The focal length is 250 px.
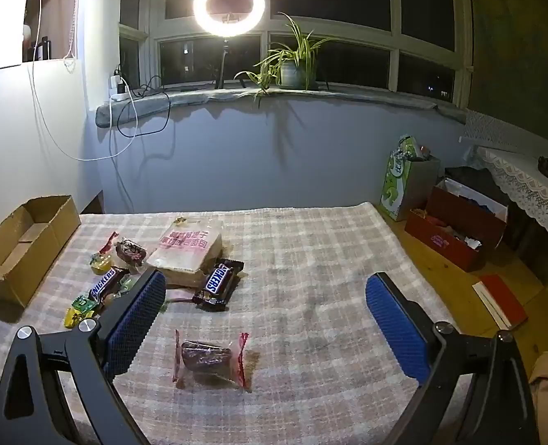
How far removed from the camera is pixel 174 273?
30.3 centimetres

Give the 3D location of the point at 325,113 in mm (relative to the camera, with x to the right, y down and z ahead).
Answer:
(178, -362, 787)

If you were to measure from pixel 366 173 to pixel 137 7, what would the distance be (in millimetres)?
1568

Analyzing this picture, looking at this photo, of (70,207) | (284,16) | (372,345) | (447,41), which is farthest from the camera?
(447,41)

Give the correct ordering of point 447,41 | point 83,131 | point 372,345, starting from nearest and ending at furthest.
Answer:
point 372,345, point 83,131, point 447,41

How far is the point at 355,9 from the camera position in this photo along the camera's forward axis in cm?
113.3

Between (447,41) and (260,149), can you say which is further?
(447,41)

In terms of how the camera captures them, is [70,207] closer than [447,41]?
Yes

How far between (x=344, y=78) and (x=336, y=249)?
1453 mm

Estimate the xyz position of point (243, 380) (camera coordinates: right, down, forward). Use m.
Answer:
(-0.026, 0.148, 0.203)

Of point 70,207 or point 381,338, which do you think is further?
point 70,207

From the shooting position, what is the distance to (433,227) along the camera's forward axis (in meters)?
0.724

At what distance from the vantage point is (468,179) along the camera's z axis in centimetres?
79.5

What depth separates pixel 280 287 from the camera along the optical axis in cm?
32.2

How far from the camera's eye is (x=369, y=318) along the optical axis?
274 millimetres

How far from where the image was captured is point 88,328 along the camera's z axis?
0.062 metres

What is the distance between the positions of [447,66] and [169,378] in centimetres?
226.7

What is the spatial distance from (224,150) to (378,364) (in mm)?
767

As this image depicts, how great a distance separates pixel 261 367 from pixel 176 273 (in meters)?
0.158

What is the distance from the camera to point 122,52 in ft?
2.997

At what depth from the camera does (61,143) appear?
54.6cm

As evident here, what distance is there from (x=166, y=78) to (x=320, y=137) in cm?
111.8

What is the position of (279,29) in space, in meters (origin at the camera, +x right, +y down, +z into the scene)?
(0.044, -1.126, 1.172)
